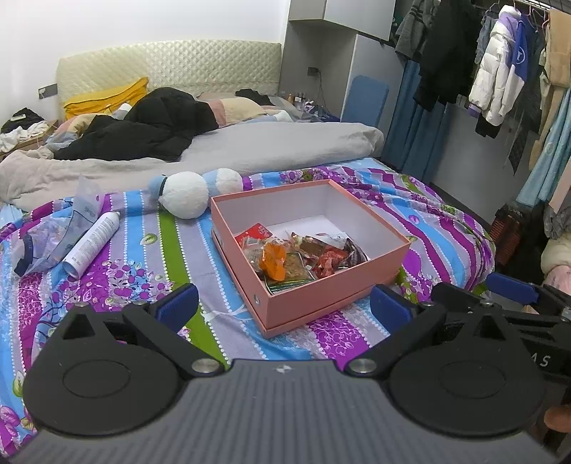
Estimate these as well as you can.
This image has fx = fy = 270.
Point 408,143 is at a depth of 239 centimeters.
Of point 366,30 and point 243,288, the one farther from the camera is point 366,30.
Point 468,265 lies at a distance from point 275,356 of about 65 centimeters.
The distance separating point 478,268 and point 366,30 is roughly 197 centimeters.
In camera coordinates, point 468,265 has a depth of 68 centimeters.
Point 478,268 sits 73 centimeters from the camera.
